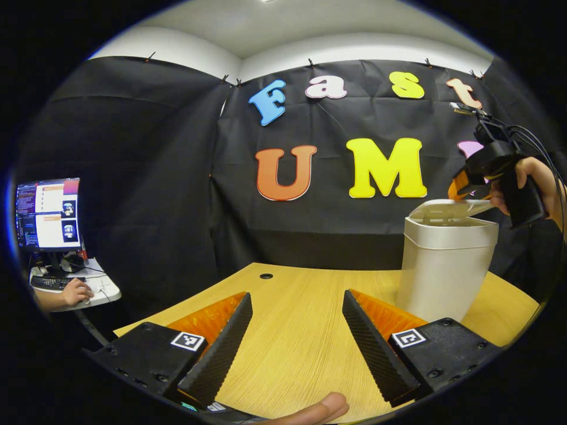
Question: What is the depth value of point (297, 330)? Answer in centimetres. Leave out the unit.
Answer: 31.1

Question: Does this frame include the garbage bin?
Answer: Yes

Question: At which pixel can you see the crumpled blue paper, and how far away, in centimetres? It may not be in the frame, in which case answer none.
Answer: none

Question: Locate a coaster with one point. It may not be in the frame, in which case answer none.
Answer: none

